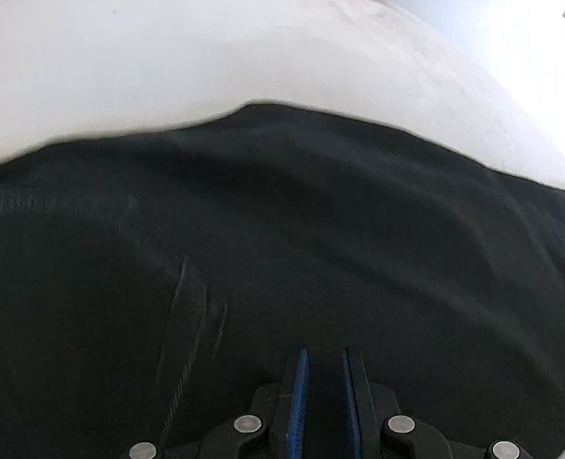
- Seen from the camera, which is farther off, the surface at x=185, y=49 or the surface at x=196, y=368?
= surface at x=185, y=49
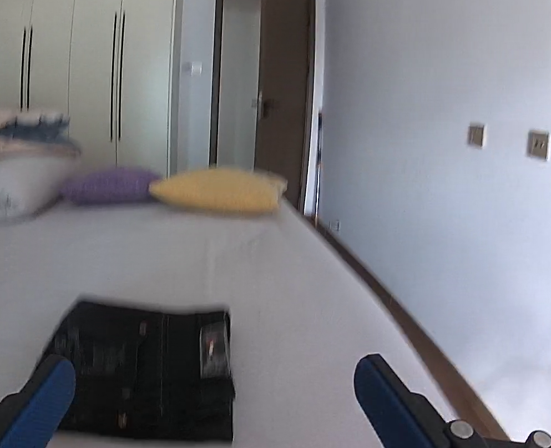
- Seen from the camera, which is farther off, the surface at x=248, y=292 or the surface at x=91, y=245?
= surface at x=91, y=245
